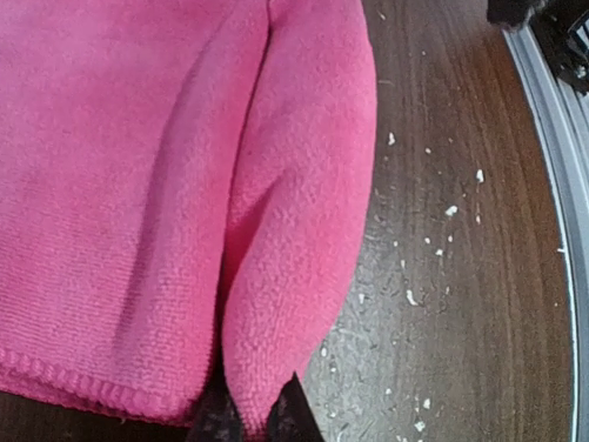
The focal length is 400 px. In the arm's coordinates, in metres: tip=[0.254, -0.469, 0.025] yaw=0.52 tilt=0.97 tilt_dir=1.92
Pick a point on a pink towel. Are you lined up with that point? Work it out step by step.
Pink towel: at (119, 166)
Spot straight below the gripper: (243, 377)
Offset right in the picture ≈ -0.042 m
Offset up in the picture ≈ 0.056 m
Picture right, in the arm's axes = (cos(yaw), sin(yaw)) = (cos(0.52), sin(0.52)) = (0.868, 0.497)
Picture up, in the arm's axes = (-sin(yaw), cos(yaw)) = (-0.497, 0.868)
Move = offset right × picture right + offset up × picture up = -0.042 × (0.868, 0.497) + 0.056 × (-0.497, 0.868) = (-0.064, 0.028) m
Goal = tip + move = (0.254, -0.469) + (-0.064, 0.028) = (0.190, -0.441) m
Distance to move = √((-0.064)² + 0.028²) = 0.070 m
Lined up (within 0.02 m)? 0.070 ≥ 0.02, so no
